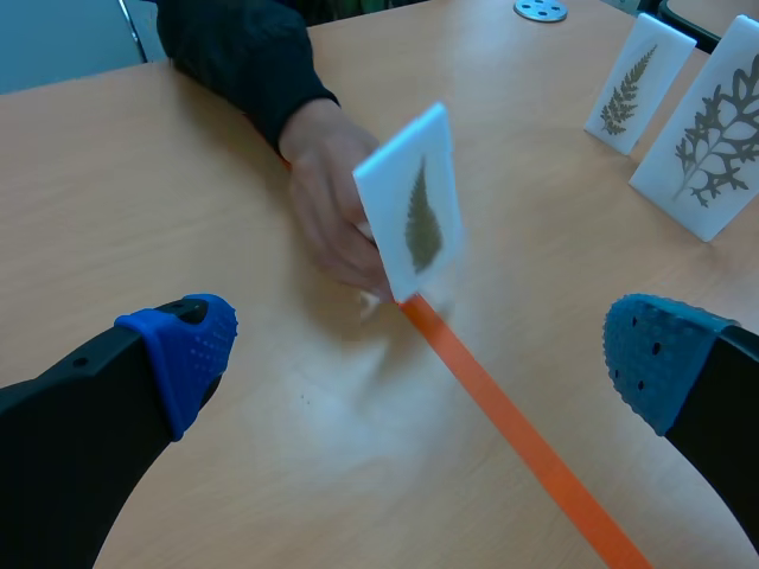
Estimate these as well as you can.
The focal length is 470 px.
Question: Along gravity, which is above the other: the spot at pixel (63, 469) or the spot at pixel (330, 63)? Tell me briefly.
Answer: It's the spot at pixel (63, 469).

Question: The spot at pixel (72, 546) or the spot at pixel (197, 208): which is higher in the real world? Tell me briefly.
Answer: It's the spot at pixel (72, 546).

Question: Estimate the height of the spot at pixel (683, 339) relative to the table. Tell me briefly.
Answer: Its height is 20.3 cm.

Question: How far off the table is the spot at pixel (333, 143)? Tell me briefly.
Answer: Its height is 8.2 cm.

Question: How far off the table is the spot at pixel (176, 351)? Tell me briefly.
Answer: It's 19.3 cm up.

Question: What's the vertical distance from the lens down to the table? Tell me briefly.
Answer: The camera is at 27.4 cm.

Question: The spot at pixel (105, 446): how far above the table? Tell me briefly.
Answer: It's 19.7 cm up.

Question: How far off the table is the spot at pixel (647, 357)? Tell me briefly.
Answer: Its height is 19.3 cm.

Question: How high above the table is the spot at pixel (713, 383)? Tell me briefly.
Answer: Its height is 20.3 cm.

